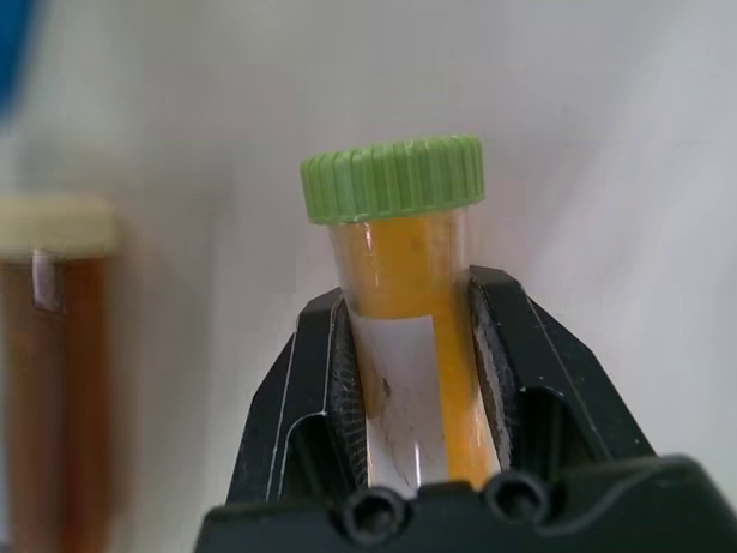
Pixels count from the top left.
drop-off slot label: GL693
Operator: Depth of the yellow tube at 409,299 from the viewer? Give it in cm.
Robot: 8.3
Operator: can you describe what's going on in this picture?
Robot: a black gripper is holding a clear tube with a green cap, yellow-orange contents and a white label. to the left there's a blurry brown tube with a pale cap, and a bit of something blue in the top corner. the background is a plain whitish surface.
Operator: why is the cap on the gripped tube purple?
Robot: the cap on the gripped tube is actually green, not purple.
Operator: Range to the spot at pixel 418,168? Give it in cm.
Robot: 7.7
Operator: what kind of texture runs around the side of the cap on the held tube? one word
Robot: ridged
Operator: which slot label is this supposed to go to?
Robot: it should go to the slot labelled GL693.
